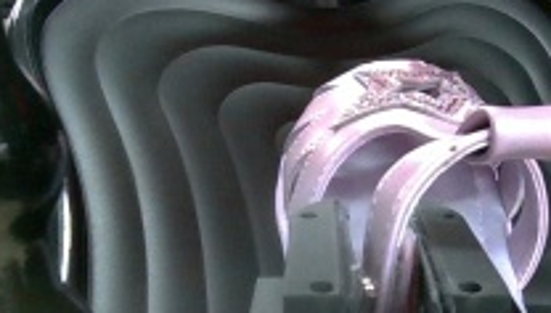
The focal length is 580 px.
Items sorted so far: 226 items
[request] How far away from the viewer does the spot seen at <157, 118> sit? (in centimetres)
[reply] 23.4 cm
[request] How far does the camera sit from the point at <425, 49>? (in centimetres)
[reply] 29.1 cm
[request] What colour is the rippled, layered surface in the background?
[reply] Dark grey
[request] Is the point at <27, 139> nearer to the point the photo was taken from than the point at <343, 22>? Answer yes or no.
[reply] yes
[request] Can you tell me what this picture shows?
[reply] A glossy, looped pinkish item with a sparkly decoration sits behind dark gripper jaws, against a dark backdrop of wavy, stepped ridges.
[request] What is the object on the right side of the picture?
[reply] It looks like a shiny pale pink belt or strap, looped around and decorated with sparkly stones.
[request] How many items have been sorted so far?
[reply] So far, 226 items have been sorted.
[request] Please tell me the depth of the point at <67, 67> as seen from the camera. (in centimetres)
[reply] 24.5 cm
